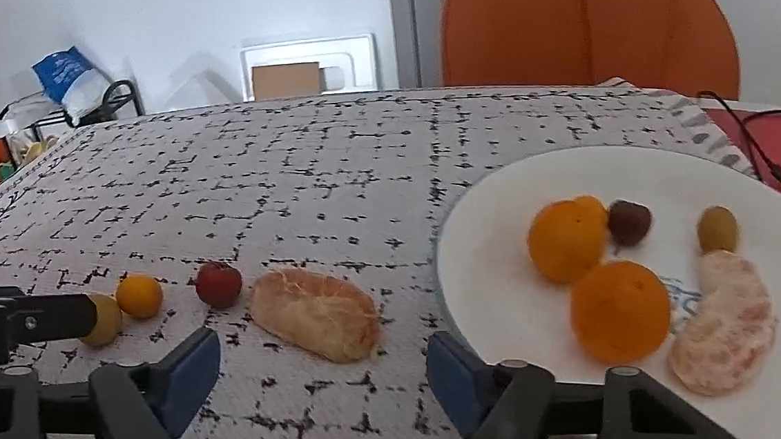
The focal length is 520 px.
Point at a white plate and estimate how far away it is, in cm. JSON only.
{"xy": [504, 309], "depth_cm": 20.8}
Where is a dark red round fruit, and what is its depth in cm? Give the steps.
Pixel: (216, 281)
Edges: (198, 273), (237, 295)
Span in pixels = √((237 - 198)² + (295 - 273)²) = 45 px
Real span ≈ 2.3 cm
Depth = focal length · real span / span in pixels = 520 · 2.3 / 45 = 26.6 cm
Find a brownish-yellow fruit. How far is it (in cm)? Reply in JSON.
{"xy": [719, 231], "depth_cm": 20.7}
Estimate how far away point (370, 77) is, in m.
1.72
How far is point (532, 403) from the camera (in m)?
0.08
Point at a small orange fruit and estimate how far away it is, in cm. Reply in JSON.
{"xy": [619, 306], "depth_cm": 16.6}
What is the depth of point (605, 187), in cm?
25.8
